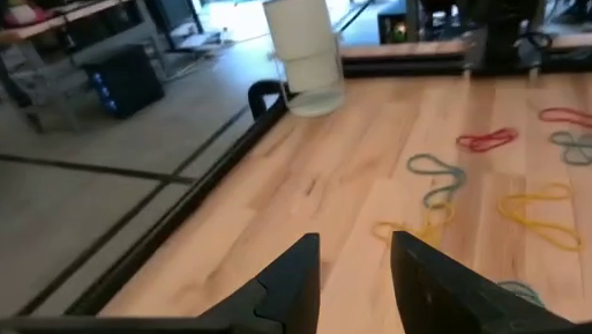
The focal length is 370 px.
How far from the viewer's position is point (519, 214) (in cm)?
37.6

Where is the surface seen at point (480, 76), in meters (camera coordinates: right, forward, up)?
(0.334, 0.657, 0.162)

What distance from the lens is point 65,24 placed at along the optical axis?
3.059m

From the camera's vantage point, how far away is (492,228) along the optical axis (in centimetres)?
37.1

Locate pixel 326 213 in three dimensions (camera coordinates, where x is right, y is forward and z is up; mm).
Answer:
(37, 453, -56)

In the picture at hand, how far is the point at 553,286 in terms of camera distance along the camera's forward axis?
30.2cm

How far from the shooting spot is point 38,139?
10.819ft

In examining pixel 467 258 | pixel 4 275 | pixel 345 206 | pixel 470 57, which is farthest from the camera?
pixel 4 275

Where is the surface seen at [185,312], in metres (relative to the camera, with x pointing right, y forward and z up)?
(-0.112, 0.380, -0.148)

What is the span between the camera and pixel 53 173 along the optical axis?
268.7 centimetres

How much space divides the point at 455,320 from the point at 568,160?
472mm

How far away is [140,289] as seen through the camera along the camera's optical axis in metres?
0.422

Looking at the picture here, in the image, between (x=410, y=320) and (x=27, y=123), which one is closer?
(x=410, y=320)

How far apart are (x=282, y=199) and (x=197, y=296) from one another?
16.2 centimetres

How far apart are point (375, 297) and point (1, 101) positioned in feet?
17.196

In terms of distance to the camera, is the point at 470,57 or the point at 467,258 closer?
the point at 467,258

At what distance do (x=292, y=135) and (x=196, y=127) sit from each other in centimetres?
228.0

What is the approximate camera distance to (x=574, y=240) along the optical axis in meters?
0.333

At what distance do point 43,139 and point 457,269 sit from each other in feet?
12.624

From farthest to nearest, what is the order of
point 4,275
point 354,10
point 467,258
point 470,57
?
point 354,10 → point 4,275 → point 470,57 → point 467,258

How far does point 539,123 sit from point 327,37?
347mm

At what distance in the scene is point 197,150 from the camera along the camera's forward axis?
8.127 feet
